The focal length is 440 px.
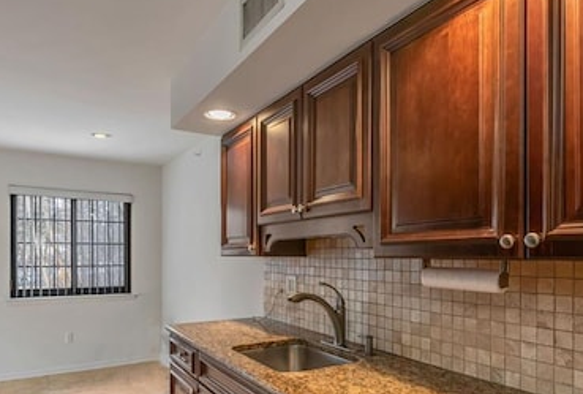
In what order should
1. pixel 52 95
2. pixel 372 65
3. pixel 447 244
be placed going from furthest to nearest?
pixel 52 95
pixel 372 65
pixel 447 244

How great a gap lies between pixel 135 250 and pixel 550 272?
4.83 meters

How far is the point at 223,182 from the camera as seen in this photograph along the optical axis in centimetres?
286

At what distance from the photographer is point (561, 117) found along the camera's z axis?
99cm

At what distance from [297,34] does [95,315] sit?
453 centimetres

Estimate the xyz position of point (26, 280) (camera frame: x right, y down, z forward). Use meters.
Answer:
(-2.90, 0.93, 4.80)

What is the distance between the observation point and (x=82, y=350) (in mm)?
4902

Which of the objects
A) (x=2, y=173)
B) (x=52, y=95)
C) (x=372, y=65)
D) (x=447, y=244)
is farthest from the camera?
(x=2, y=173)

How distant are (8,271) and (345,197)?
4429mm

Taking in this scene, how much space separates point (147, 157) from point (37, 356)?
2.48 m

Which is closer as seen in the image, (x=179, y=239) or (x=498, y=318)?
(x=498, y=318)

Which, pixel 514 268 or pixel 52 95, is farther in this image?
pixel 52 95

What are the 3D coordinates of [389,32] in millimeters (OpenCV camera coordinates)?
(324, -532, 1515)

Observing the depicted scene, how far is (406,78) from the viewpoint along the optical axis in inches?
56.5

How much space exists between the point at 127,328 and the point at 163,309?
0.46 m

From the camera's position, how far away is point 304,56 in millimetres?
1779

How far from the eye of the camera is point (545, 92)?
1.03 meters

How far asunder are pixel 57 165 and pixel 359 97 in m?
4.38

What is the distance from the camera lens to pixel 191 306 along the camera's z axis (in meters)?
4.44

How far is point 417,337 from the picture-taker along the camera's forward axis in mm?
1763

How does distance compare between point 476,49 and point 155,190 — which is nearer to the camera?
point 476,49

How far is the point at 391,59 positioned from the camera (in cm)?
151

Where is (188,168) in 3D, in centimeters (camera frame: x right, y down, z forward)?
(-107, -27, 466)
